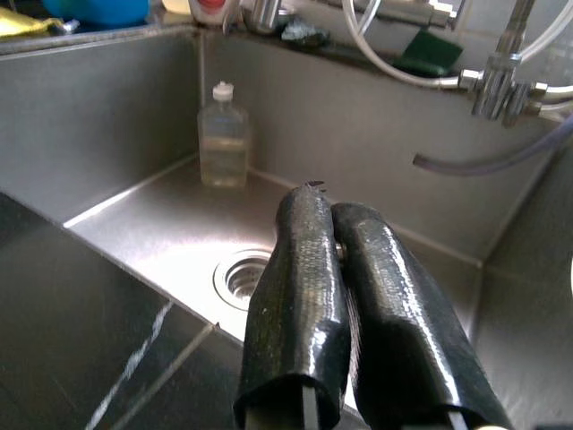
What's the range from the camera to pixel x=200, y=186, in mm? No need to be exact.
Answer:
596 mm
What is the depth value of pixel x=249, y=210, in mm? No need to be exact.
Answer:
564 mm
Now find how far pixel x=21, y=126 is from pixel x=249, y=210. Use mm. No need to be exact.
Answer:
301 mm
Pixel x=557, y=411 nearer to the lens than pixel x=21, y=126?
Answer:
yes
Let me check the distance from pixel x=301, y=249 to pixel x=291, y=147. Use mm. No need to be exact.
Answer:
519 mm
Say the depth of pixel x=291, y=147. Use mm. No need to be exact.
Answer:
573 mm
